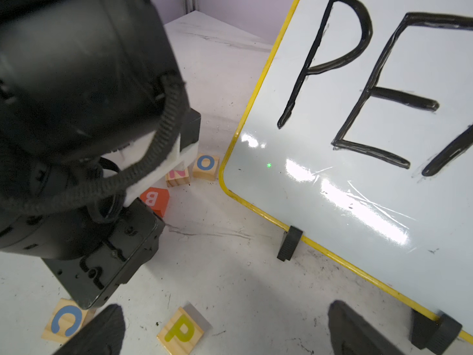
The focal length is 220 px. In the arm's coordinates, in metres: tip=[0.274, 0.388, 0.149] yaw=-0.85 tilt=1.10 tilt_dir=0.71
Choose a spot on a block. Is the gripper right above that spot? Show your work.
Block: at (180, 334)
Spot straight below the gripper: (220, 339)
Gap right in the image ≈ -0.034 m
Gap up in the image ≈ 0.002 m
Image right, in the arm's axes = (cos(yaw), sin(yaw)) = (cos(-0.85), sin(-0.85)) = (0.660, -0.751)
Image up, in the arm's axes = (-sin(yaw), cos(yaw)) = (0.751, 0.660)
Move = gap right × image right + gap up × image up = -0.034 × (0.660, -0.751) + 0.002 × (0.751, 0.660) = (-0.021, 0.027) m
New position = tip + move = (0.274, 0.388) + (-0.021, 0.027) = (0.253, 0.415) m
Length of the move = √((-0.021)² + 0.027²) = 0.034 m
Lined up (within 0.02 m)? 0.034 ≥ 0.02, so no
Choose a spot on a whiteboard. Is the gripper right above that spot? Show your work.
Whiteboard: at (418, 216)
Spot straight below the gripper: (220, 339)
Gap right in the image ≈ 0.174 m
Gap up in the image ≈ 0.084 m
Image right, in the arm's axes = (cos(yaw), sin(yaw)) = (cos(-0.85), sin(-0.85)) = (0.660, -0.751)
Image up, in the arm's axes = (-sin(yaw), cos(yaw)) = (0.751, 0.660)
Move = gap right × image right + gap up × image up = 0.174 × (0.660, -0.751) + 0.084 × (0.751, 0.660) = (0.178, -0.075) m
New position = tip + move = (0.274, 0.388) + (0.178, -0.075) = (0.452, 0.313) m
Length of the move = √(0.178² + (-0.075)²) = 0.193 m
Lined up (within 0.02 m)? 0.193 ≥ 0.02, so no
